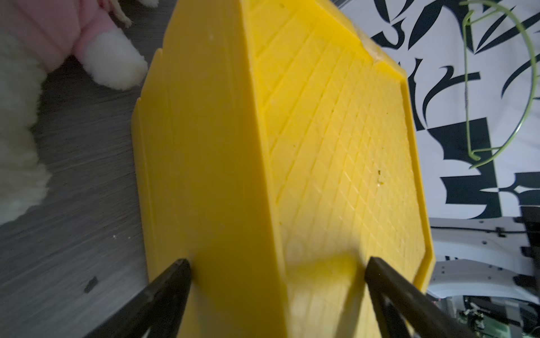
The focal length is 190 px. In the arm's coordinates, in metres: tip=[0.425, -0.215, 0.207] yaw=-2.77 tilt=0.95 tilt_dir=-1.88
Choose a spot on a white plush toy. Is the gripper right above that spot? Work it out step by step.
White plush toy: at (70, 28)
Spot straight below the gripper: (275, 269)
Gap right in the picture ~ -0.107 m
Gap up in the picture ~ 0.157 m
Picture right, in the arm's axes = (cos(yaw), sin(yaw)) = (cos(-2.77), sin(-2.77)) = (-0.932, -0.363)
Picture up, in the arm's axes = (-sin(yaw), cos(yaw)) = (0.363, -0.932)
Move = gap right * picture right + gap up * picture up = -0.107 * (-0.932, -0.363) + 0.157 * (0.363, -0.932) = (0.157, -0.107) m
Goal = tip + move = (0.425, -0.215) + (0.157, -0.107) = (0.582, -0.322) m
Length of the move = sqrt(0.157**2 + (-0.107)**2) = 0.190 m
Lined up (within 0.02 m)? 0.190 >= 0.02, so no
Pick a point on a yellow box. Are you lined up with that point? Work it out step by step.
Yellow box: at (278, 168)
Spot straight below the gripper: (275, 269)
Gap right in the picture ~ -0.021 m
Gap up in the picture ~ 0.043 m
Picture right, in the arm's axes = (cos(yaw), sin(yaw)) = (cos(-2.77), sin(-2.77)) = (-0.932, -0.363)
Picture up, in the arm's axes = (-sin(yaw), cos(yaw)) = (0.363, -0.932)
Move = gap right * picture right + gap up * picture up = -0.021 * (-0.932, -0.363) + 0.043 * (0.363, -0.932) = (0.035, -0.032) m
Goal = tip + move = (0.425, -0.215) + (0.035, -0.032) = (0.460, -0.247) m
Length of the move = sqrt(0.035**2 + (-0.032)**2) = 0.047 m
Lined up (within 0.02 m)? 0.047 >= 0.02, so no
